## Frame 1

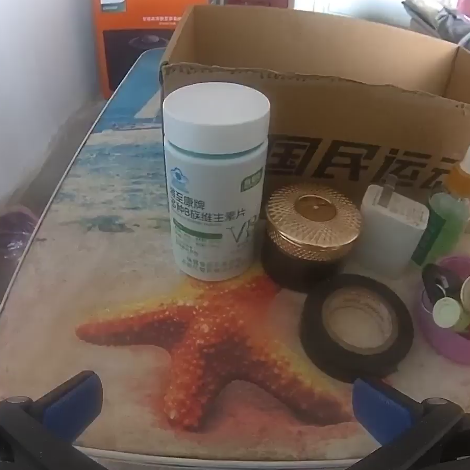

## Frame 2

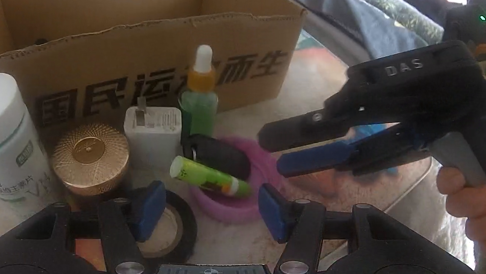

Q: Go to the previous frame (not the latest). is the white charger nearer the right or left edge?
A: right
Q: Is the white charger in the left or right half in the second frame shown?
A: left
